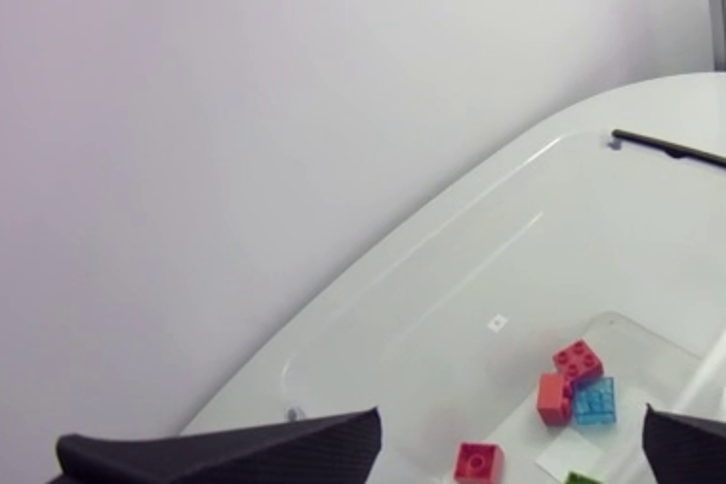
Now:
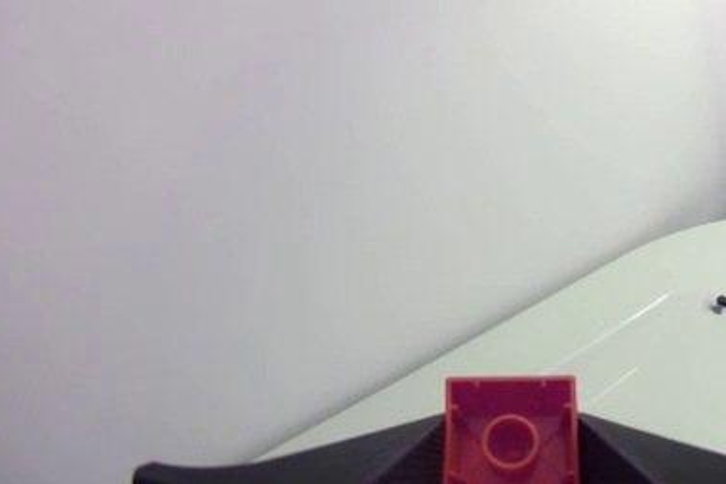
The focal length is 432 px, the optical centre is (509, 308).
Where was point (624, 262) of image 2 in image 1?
[533, 133]
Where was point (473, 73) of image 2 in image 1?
out of view
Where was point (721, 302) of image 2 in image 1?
[617, 135]
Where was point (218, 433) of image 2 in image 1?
[164, 389]
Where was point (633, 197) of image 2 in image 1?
[535, 69]
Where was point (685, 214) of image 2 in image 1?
[592, 82]
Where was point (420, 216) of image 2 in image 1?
[314, 120]
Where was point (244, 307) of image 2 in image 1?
[160, 252]
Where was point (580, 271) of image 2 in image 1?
[489, 149]
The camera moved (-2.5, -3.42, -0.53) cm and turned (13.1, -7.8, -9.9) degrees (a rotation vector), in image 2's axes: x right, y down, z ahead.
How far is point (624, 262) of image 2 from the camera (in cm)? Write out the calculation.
Match in image 1: (533, 133)
Lens distortion: too large to triangulate
Estimated depth ~ 73.7 cm
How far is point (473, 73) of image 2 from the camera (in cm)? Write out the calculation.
Match in image 1: out of view, so can't triangulate
Estimated depth ~ 50.2 cm
